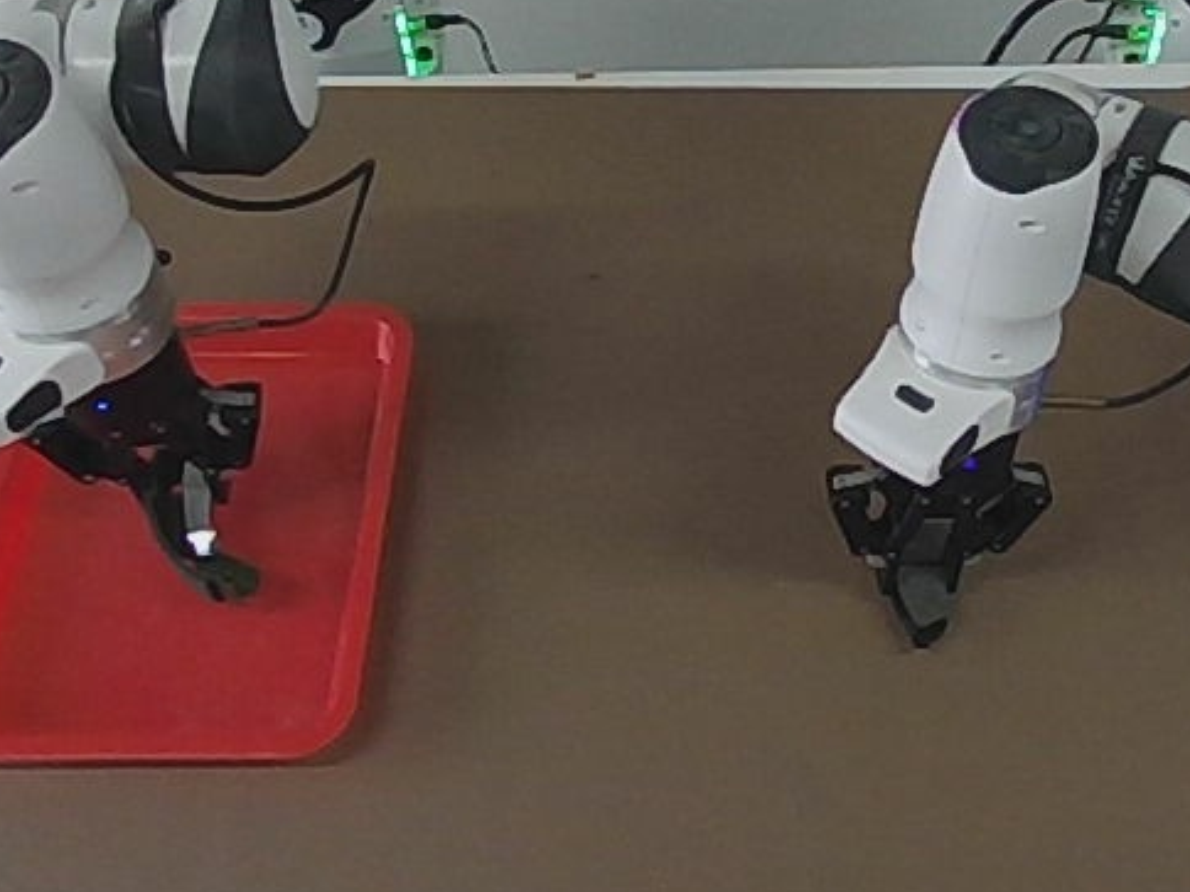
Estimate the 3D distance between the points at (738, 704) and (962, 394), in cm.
26.6
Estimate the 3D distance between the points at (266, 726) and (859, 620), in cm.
36.9
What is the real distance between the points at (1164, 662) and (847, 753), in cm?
21.2
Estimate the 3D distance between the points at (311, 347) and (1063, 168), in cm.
59.4
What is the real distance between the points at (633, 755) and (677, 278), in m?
0.371
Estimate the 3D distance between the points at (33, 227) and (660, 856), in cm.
47.9
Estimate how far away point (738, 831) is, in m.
0.888
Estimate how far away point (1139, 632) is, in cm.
96.6
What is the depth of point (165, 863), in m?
0.867
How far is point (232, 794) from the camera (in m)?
0.892
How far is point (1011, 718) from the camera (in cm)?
93.1
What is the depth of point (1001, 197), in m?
0.720
